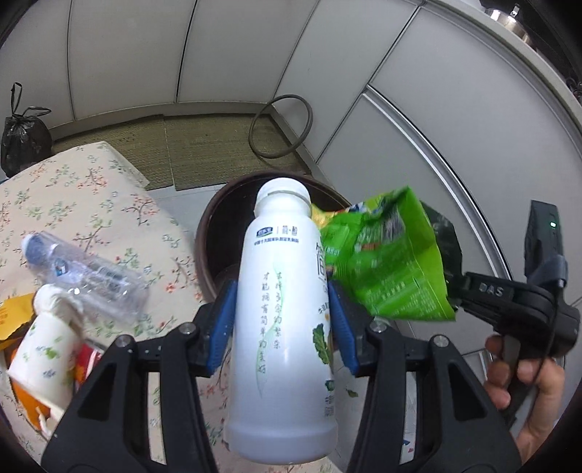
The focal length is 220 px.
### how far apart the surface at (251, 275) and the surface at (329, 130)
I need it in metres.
It comes to 0.644 metres.

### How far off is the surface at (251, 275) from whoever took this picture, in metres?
About 0.097 metres.

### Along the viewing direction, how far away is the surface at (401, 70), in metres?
Its depth is about 0.371 metres.

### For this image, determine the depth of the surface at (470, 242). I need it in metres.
Looks like 0.338 metres.

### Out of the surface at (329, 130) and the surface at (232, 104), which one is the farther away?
That would be the surface at (232, 104).

